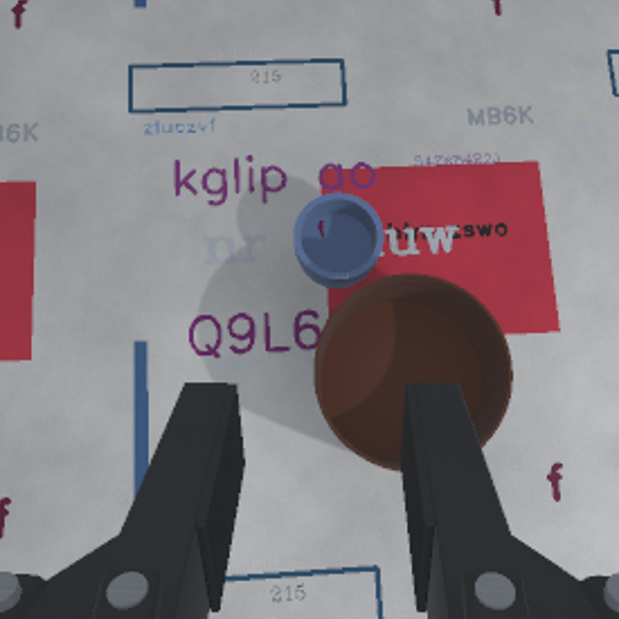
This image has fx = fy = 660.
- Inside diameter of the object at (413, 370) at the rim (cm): 7
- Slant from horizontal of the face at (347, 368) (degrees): 0
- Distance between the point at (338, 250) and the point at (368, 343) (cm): 4
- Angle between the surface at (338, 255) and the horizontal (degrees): 0
